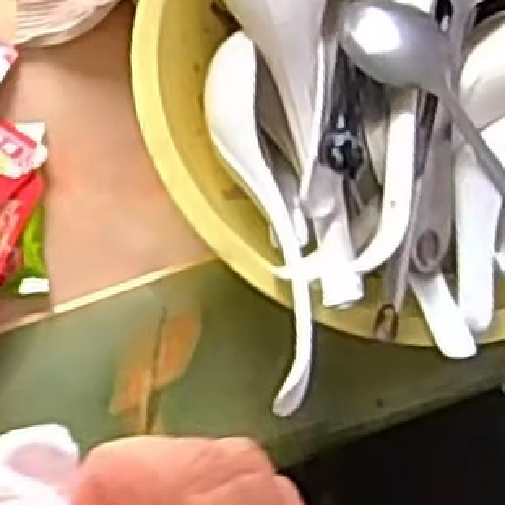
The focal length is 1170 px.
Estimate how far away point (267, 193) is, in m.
0.485
